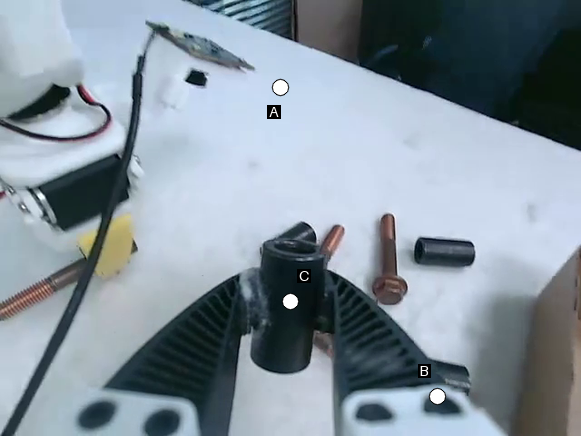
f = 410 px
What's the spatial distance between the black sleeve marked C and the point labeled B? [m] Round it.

0.05 meters.

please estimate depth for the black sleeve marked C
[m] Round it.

0.12 meters.

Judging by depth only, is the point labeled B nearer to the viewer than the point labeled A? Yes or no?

Yes.

